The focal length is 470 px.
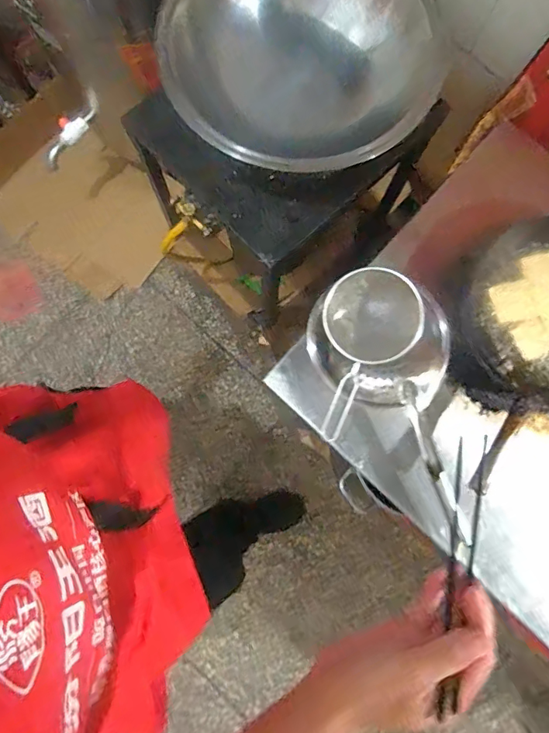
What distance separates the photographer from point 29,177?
5.315 feet

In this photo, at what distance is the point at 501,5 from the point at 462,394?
0.85m

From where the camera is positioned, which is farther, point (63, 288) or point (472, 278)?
point (63, 288)

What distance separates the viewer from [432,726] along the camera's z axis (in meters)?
1.51

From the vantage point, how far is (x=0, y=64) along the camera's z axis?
1326 millimetres

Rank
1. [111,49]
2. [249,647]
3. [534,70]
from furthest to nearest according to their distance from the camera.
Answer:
1. [249,647]
2. [111,49]
3. [534,70]

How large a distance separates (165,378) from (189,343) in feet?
0.47

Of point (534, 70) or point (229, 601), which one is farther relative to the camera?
point (229, 601)

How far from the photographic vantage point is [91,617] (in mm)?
428

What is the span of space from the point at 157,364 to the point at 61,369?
31.5 centimetres

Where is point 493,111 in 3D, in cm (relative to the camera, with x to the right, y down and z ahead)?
(50.7, -59.5, 105.4)

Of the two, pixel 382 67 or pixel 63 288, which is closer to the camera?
pixel 382 67

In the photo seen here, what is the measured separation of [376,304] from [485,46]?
772 millimetres

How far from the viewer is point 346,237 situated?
1.40 m

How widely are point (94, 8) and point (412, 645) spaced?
1326 mm

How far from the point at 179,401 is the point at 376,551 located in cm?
77.1

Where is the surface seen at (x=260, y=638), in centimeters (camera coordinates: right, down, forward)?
(-4.7, 81.3, 150.0)

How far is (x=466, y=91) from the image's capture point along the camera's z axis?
1123mm

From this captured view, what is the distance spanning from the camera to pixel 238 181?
0.91 metres

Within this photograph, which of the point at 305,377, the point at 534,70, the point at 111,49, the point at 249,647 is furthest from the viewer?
the point at 249,647

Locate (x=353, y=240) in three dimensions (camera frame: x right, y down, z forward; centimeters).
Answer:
(24.0, -38.7, 140.3)

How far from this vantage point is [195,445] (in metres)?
1.55

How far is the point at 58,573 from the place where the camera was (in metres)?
0.39
